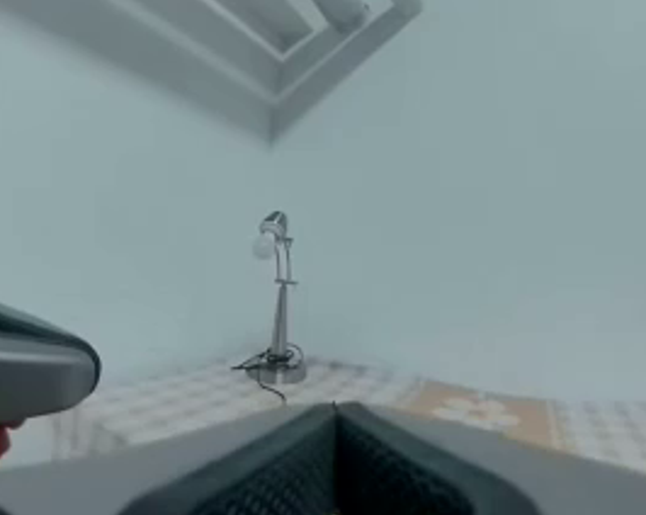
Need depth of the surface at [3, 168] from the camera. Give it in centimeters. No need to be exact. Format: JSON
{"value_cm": 56}
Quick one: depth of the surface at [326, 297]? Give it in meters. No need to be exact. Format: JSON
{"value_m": 1.10}
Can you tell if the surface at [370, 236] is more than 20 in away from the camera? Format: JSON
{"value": true}
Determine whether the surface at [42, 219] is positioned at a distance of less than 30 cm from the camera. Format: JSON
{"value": false}
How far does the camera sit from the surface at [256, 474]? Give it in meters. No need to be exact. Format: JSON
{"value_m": 0.07}
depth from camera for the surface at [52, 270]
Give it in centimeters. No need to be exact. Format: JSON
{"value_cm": 66}
